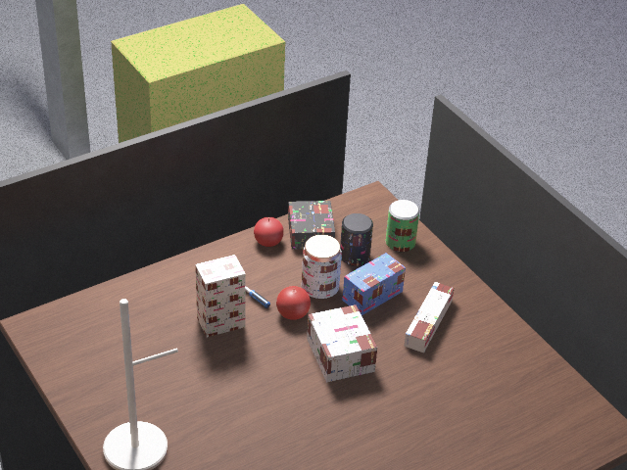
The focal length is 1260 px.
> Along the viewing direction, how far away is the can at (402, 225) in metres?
It's 3.01 m away.
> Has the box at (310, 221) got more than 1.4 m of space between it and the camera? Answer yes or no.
yes
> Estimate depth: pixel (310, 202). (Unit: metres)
Close to 3.12 m.
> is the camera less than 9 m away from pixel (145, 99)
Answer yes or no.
yes
